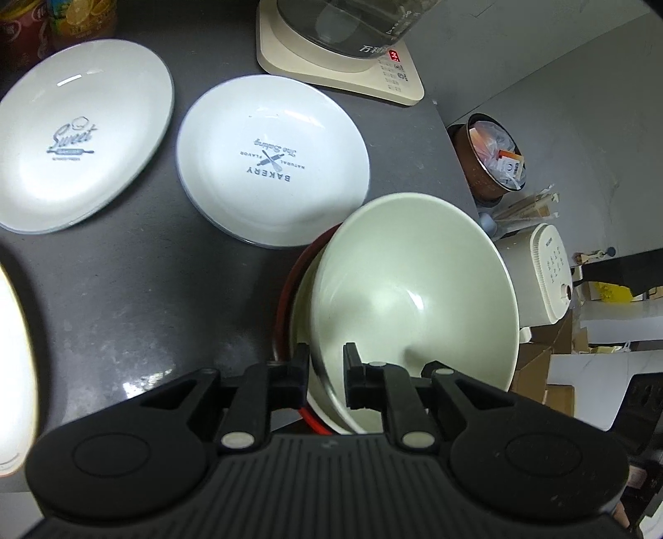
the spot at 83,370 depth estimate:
0.172 m
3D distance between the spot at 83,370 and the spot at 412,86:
0.458 m
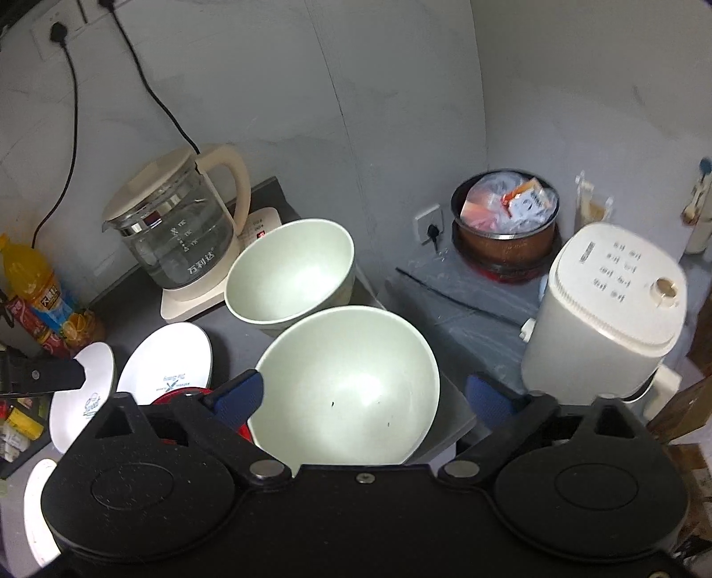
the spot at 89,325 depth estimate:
0.420 m
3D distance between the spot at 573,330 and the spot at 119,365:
0.624 m
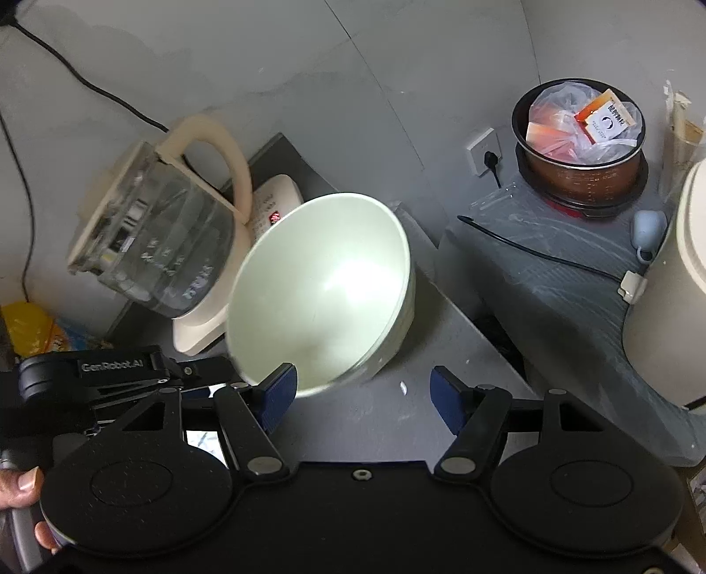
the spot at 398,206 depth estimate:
0.576 m
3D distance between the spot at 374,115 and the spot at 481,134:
0.260 m
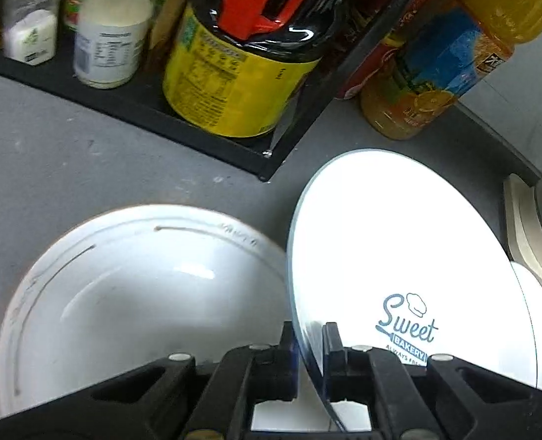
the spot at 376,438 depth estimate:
0.057 m
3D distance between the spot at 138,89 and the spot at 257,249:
0.152 m
